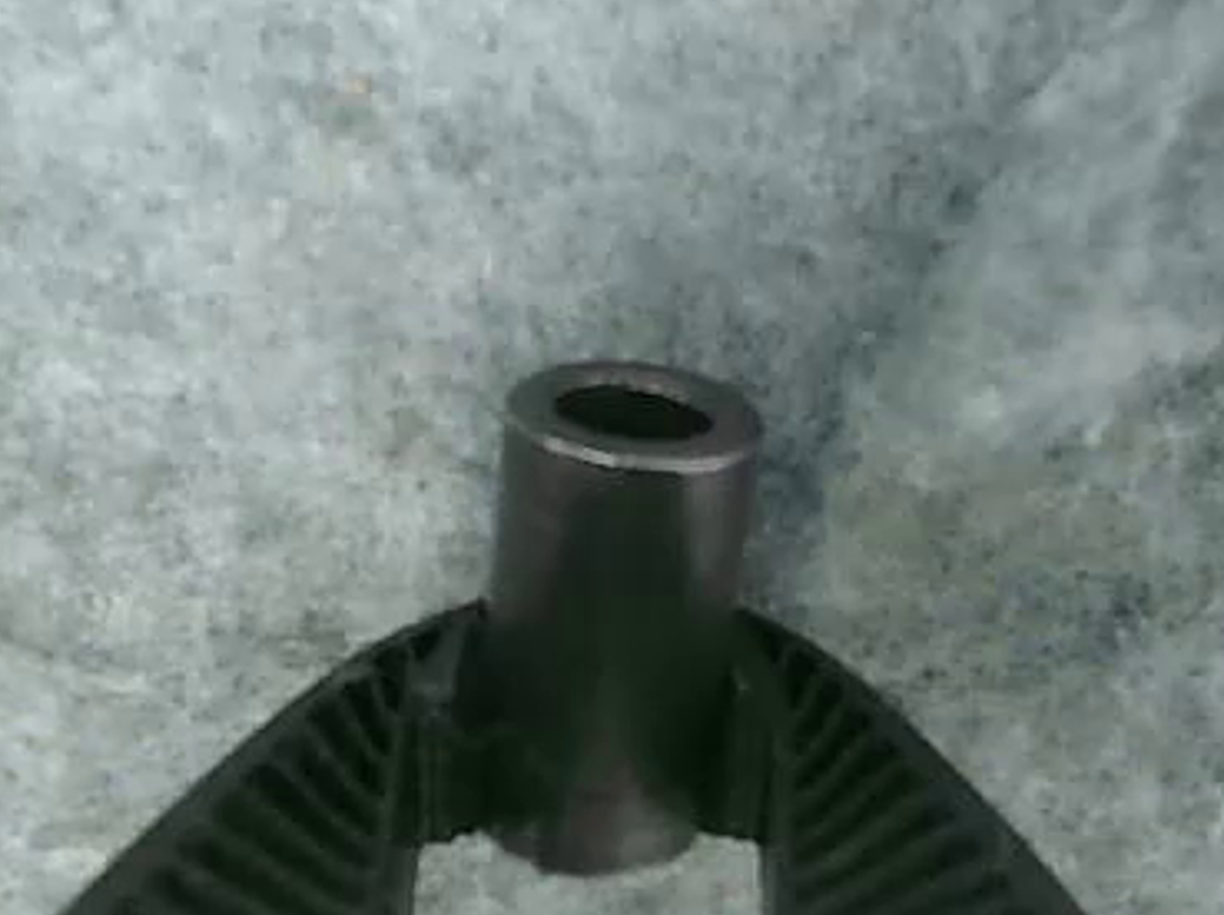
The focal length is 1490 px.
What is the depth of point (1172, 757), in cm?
13.0
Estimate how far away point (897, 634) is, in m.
0.13
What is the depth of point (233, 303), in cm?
12.0
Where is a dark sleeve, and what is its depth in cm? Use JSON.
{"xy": [635, 492], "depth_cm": 9.9}
